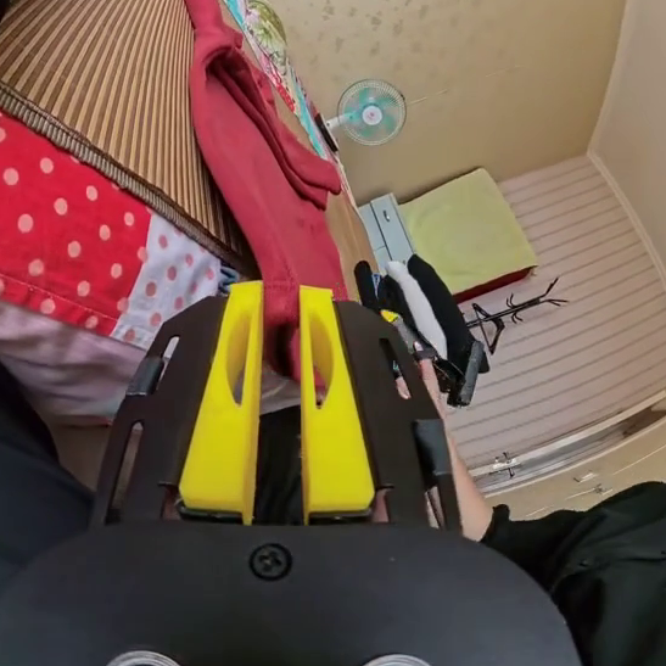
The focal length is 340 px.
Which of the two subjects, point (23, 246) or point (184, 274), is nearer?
point (23, 246)

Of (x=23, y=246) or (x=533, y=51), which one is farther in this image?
(x=533, y=51)

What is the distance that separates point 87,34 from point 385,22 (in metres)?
2.047

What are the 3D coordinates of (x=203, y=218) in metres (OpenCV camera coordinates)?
(-0.105, -0.093, 0.258)

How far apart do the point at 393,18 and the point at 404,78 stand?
0.437 m

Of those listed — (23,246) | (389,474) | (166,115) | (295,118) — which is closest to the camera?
(389,474)

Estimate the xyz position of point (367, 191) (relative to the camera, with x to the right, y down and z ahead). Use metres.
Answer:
(0.321, -1.218, 2.843)

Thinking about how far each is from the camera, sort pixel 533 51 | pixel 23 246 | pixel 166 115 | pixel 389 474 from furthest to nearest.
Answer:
pixel 533 51 > pixel 166 115 > pixel 23 246 > pixel 389 474

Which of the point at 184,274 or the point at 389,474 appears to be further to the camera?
the point at 184,274

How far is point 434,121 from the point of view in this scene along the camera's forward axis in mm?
2226

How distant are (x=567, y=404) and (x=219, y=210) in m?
3.302

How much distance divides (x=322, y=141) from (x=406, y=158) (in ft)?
4.089

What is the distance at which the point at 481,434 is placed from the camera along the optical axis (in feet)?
9.213

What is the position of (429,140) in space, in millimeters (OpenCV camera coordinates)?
(804, -1485, 2413)

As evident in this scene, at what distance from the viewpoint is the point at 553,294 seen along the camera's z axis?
282.9 cm

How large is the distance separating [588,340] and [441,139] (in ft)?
7.135

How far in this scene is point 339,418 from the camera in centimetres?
8.2

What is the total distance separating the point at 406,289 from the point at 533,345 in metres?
2.328

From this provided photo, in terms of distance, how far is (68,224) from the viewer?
0.465ft

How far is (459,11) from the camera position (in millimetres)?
1412

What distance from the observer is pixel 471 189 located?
9.300 feet

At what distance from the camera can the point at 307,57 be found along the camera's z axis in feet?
5.120

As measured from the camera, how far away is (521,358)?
9.288ft
